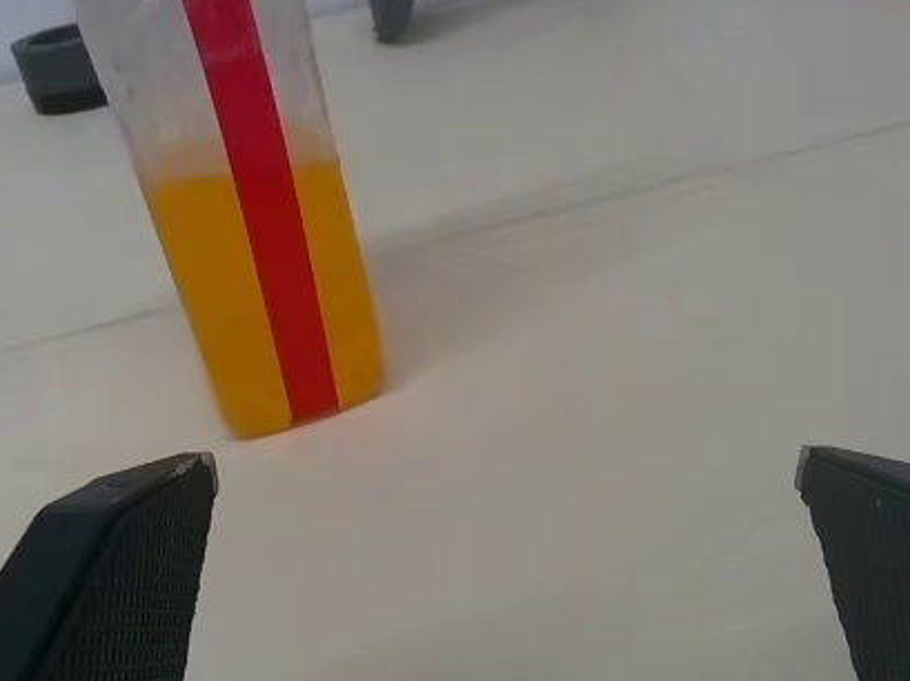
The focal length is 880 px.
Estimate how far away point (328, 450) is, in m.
0.20
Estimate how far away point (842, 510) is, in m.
0.09
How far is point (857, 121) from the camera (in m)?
0.30
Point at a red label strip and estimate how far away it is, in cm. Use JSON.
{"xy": [290, 272], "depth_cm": 19.1}
